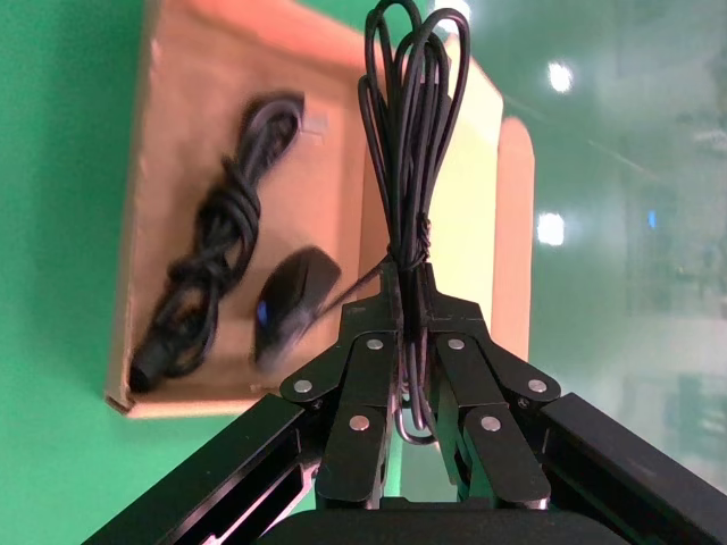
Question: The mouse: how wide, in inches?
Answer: 1.6

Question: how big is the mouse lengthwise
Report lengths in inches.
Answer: 3.4

